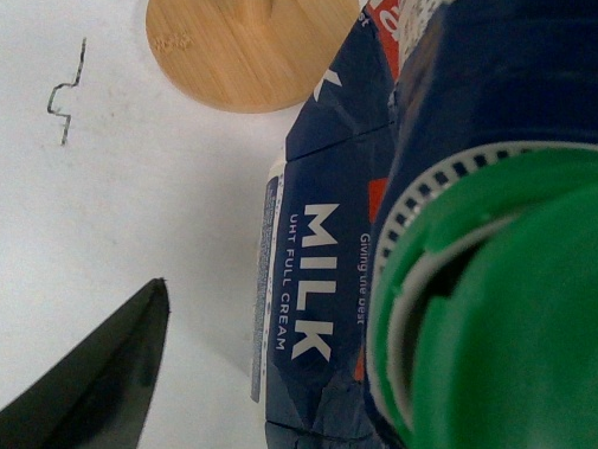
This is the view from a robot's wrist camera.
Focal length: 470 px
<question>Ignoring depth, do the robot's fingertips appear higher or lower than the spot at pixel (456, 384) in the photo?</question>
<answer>higher</answer>
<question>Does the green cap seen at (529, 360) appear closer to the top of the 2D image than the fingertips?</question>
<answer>no</answer>
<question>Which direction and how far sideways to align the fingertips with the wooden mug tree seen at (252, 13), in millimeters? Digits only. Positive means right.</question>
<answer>-24</answer>
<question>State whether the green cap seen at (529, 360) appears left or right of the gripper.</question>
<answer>right</answer>
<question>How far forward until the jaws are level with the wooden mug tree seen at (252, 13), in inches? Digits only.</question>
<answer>7.9</answer>
